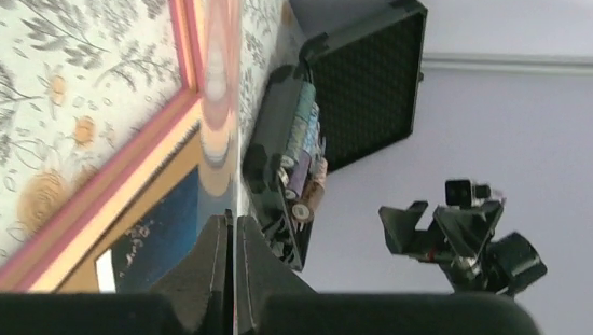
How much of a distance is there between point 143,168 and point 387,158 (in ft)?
2.414

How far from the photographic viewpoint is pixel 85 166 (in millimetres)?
289

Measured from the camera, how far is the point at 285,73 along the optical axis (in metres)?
0.694

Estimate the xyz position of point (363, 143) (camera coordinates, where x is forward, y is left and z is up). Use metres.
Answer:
(0.952, -0.131, 0.048)

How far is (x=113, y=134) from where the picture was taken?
12.46 inches

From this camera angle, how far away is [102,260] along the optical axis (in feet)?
1.022

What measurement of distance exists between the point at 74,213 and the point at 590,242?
3.079 feet

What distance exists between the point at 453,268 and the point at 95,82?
55.0cm

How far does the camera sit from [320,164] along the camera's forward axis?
86.2 cm

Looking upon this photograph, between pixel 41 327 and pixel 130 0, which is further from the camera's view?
pixel 130 0

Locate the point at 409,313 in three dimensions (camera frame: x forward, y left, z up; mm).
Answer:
(34, -8, -10)

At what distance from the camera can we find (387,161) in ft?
3.279

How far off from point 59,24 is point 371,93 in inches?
25.29

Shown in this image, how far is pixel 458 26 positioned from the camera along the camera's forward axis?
2.783 feet

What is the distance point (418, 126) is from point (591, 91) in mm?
318

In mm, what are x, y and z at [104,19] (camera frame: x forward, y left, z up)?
(292, 127, 98)

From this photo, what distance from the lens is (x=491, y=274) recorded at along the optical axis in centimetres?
68.0

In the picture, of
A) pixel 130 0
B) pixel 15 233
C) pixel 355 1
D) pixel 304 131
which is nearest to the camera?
pixel 15 233

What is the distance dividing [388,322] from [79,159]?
0.288 metres

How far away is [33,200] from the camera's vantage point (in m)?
0.247

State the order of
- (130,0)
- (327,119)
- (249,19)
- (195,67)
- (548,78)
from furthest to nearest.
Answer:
(548,78)
(327,119)
(249,19)
(195,67)
(130,0)

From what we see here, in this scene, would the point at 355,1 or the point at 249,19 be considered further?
the point at 355,1

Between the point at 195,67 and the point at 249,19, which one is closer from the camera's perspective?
the point at 195,67
